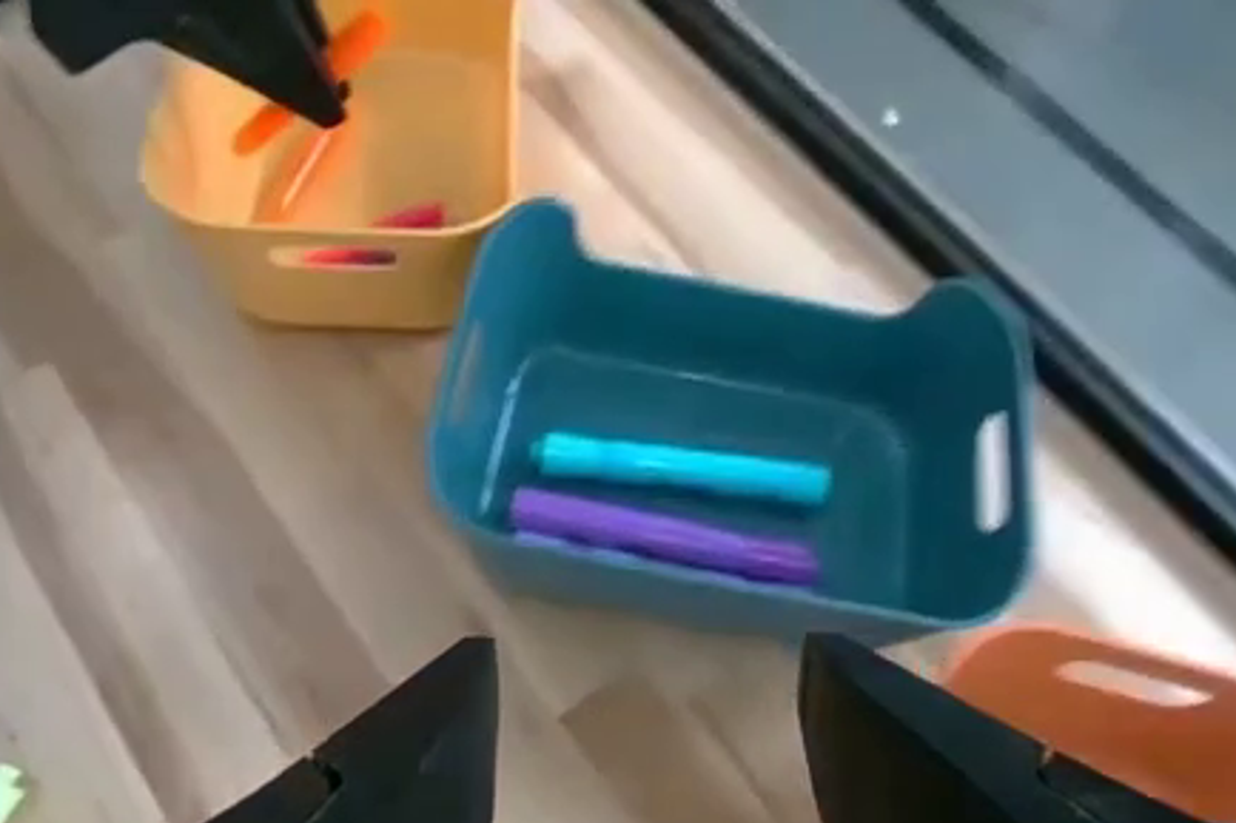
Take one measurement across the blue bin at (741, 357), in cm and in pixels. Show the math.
Real span ~ 20.3 cm
Edge pixels: (442, 377), (1029, 492)
Span in the image = sqrt((1029 - 442)**2 + (492 - 377)**2) = 598 px
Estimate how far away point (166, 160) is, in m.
0.347
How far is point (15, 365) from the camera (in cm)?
38.8
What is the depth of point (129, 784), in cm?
32.2
